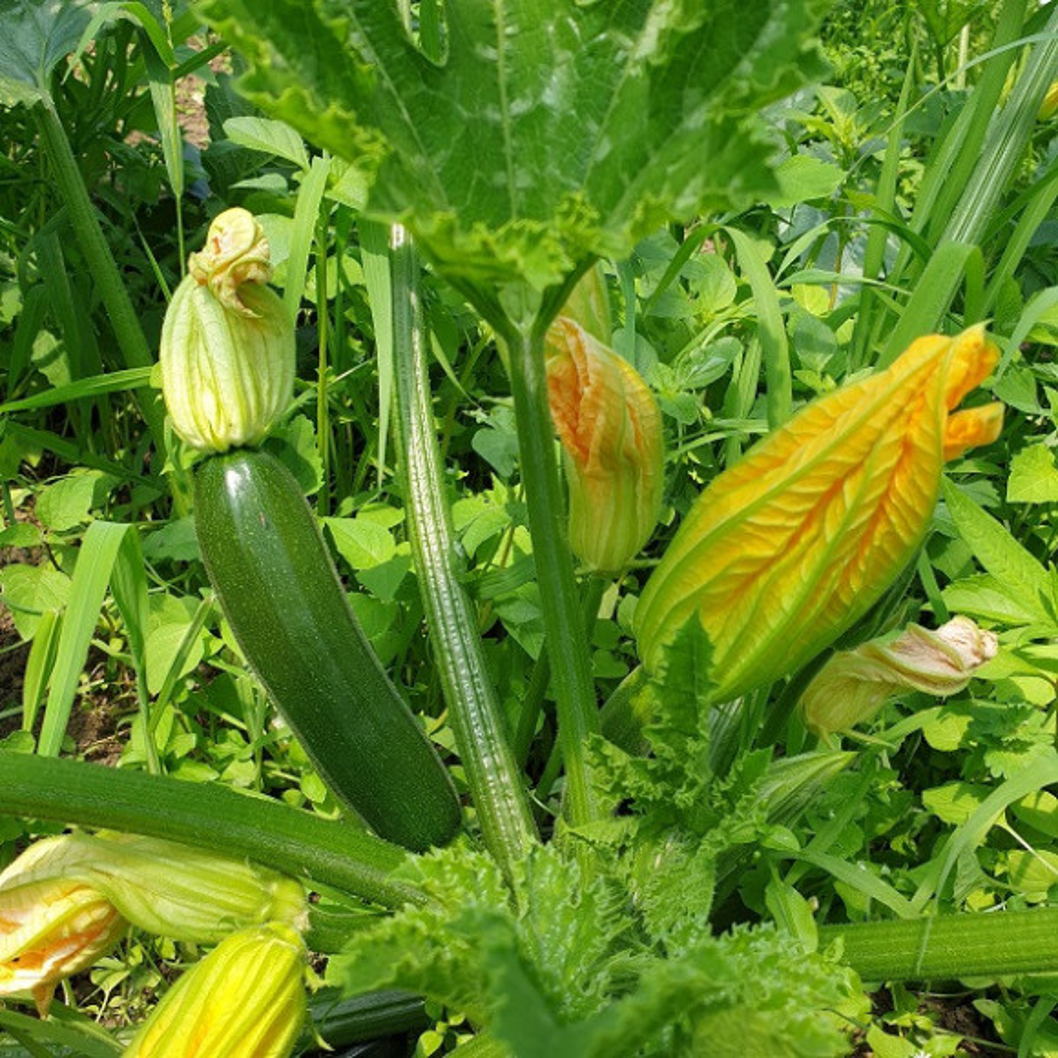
1. How far is the dark green zucchini at (316,650) from me, looking through this camera?
Options: 757 mm | 378 mm
757 mm
2. What's the camera's distance to the green stem at (446,588)?
Options: 1712 mm | 7979 mm | 793 mm | 3696 mm
793 mm
3. please estimate depth for the wilting flower at (818,517)
Options: 637 mm | 265 mm | 411 mm | 171 mm
637 mm
4. Which object lies further away from the lens, point (247,513) or point (1015,435)?
Options: point (247,513) | point (1015,435)
point (1015,435)
5. What's the z-distance of point (466,876) from the camera?
Options: 153 mm | 619 mm | 308 mm | 1245 mm
619 mm
